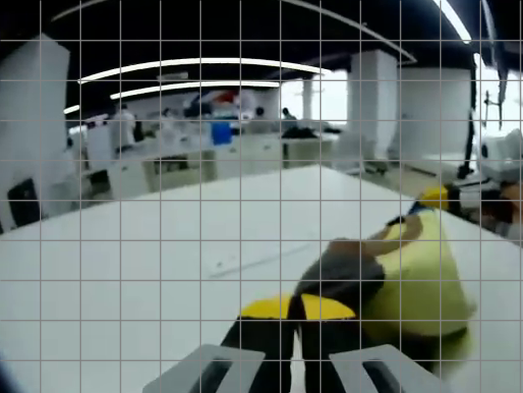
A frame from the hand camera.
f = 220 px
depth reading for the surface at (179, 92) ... 17 feet
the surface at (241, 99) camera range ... 19 feet
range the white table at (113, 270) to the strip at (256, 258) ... 1 foot
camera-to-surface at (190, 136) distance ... 7 feet
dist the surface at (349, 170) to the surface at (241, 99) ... 15 feet
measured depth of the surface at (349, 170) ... 8 feet
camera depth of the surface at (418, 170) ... 11 feet
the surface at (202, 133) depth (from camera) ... 7 feet
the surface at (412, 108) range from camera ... 11 feet
